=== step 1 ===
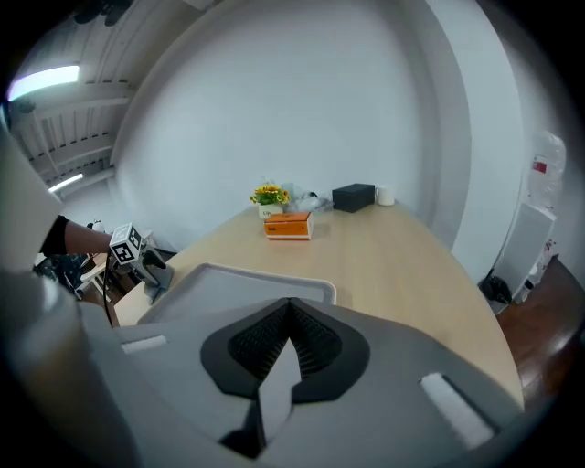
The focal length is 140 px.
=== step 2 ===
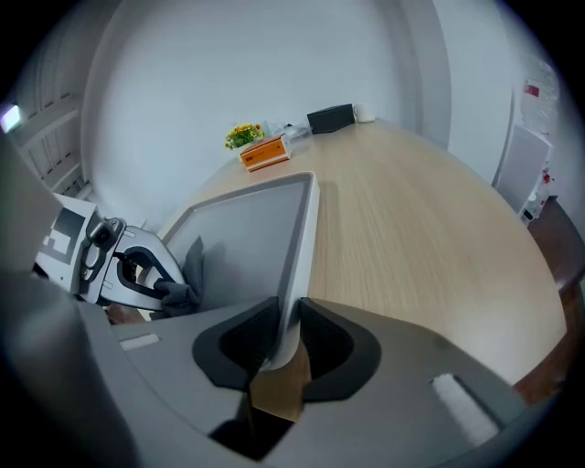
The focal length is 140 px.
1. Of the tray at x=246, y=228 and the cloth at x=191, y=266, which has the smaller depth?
cloth
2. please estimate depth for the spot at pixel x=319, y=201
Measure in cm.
21
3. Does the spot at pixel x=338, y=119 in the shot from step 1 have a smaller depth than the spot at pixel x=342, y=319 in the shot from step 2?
Nope
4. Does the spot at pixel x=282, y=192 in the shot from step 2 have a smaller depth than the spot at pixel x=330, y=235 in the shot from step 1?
Yep
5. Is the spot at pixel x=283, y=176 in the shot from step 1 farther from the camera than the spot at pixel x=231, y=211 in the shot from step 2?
Yep
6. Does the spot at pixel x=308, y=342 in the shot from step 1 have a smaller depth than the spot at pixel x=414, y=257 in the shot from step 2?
Yep
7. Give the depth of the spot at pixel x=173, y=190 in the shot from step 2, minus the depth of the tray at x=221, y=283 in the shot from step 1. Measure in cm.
84
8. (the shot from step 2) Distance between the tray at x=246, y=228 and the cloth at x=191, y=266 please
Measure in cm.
9
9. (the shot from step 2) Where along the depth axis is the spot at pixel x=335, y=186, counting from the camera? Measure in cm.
23
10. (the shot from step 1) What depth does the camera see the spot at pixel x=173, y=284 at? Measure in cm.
33
